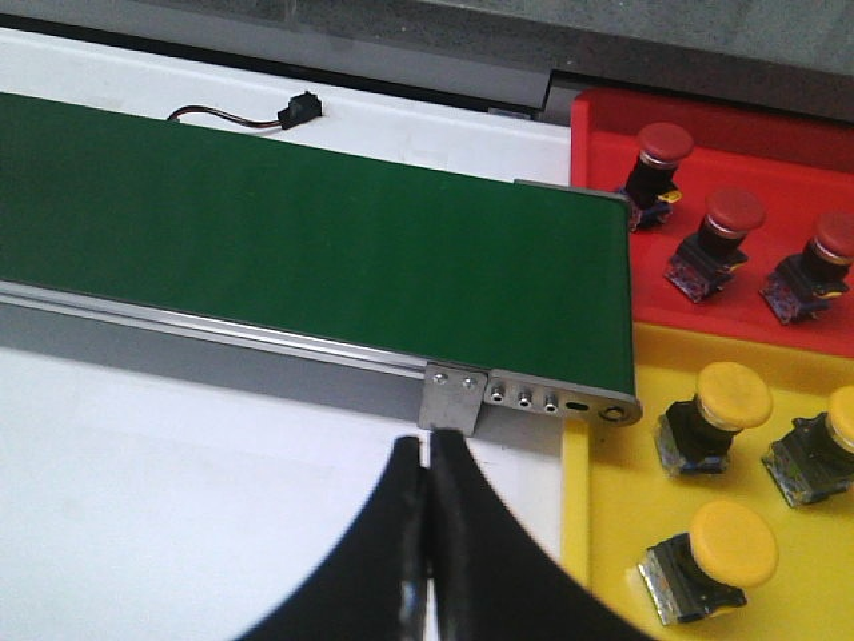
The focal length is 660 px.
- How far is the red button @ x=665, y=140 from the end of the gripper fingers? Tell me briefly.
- Roughly 0.410 m.
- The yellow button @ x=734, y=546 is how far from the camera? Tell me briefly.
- Maybe 0.286 m.
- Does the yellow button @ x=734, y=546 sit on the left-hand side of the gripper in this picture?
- No
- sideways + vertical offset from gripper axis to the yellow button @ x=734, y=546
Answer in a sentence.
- It's 0.131 m right and 0.127 m down in the gripper's frame.
